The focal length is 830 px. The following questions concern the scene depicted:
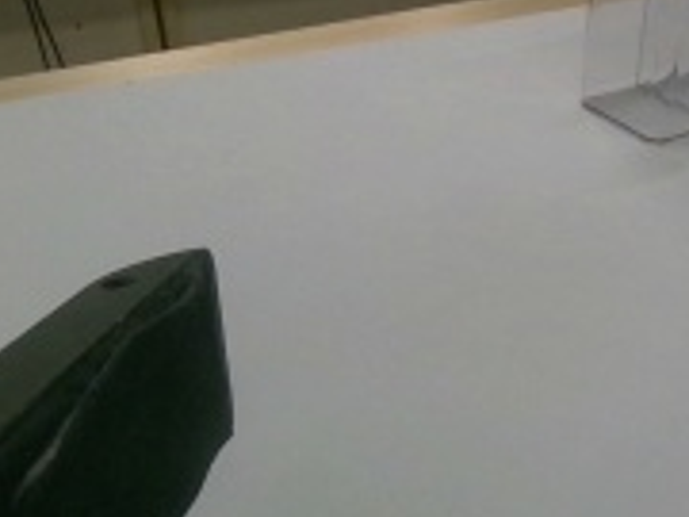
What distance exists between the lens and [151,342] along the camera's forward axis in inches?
3.11

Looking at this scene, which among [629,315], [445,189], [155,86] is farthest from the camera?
[155,86]

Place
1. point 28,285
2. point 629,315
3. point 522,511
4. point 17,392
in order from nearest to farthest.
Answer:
point 17,392, point 522,511, point 629,315, point 28,285

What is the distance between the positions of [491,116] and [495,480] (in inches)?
8.83

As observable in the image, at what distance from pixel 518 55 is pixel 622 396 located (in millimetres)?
276

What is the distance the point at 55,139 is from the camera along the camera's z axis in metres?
0.399

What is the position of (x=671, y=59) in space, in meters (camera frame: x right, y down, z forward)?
(0.143, -0.088, 0.344)

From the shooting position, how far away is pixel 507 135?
38.2 centimetres

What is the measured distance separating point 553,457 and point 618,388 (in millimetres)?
35

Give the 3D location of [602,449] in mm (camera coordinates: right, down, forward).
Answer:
(70, 53, 220)

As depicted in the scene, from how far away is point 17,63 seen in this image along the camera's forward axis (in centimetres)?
146.1

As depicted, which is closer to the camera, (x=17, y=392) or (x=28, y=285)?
(x=17, y=392)

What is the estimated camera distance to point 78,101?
16.98 inches

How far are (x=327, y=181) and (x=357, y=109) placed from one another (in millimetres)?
73

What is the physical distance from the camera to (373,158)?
1.210ft

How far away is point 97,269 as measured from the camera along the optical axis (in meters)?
0.312

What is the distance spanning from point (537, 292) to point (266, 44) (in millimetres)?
328

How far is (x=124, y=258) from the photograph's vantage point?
12.47 inches

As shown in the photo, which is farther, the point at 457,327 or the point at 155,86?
the point at 155,86

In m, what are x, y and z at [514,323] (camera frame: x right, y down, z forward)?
(0.056, 0.021, 0.268)

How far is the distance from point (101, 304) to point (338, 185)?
0.273m

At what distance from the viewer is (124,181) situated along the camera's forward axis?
36.3 cm
